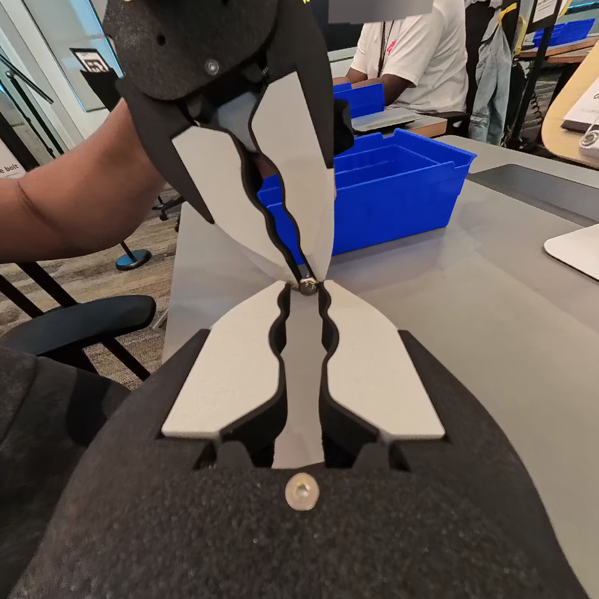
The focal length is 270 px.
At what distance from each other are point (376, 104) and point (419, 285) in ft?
2.647

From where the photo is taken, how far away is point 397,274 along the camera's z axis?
355 millimetres

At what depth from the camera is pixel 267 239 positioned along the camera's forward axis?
0.135 meters

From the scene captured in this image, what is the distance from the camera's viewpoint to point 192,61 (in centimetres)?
11.6

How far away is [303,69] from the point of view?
115 millimetres

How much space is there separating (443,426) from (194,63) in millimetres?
159

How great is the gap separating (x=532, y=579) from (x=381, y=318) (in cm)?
7.0

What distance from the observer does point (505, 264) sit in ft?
1.105

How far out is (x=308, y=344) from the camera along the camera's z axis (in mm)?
293

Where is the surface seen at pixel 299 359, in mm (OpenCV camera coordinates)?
(1, 63, 280)

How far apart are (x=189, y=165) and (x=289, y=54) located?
6.3 centimetres

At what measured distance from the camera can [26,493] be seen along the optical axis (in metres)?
0.216

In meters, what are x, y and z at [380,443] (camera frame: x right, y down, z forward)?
(0.019, 0.033, 0.062)

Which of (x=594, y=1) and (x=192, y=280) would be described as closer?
(x=192, y=280)

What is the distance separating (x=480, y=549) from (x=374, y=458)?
2.1 centimetres

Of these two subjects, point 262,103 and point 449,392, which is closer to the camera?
point 449,392

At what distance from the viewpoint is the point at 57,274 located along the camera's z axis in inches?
81.36

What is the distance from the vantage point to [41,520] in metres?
0.219

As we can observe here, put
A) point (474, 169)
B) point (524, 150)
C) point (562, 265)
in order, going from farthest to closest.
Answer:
1. point (524, 150)
2. point (474, 169)
3. point (562, 265)

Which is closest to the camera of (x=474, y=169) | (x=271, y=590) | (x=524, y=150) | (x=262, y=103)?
(x=271, y=590)

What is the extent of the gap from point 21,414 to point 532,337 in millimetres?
445

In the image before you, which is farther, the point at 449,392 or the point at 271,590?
the point at 449,392

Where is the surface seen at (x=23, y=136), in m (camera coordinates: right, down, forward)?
(-3.422, -2.013, 3.500)
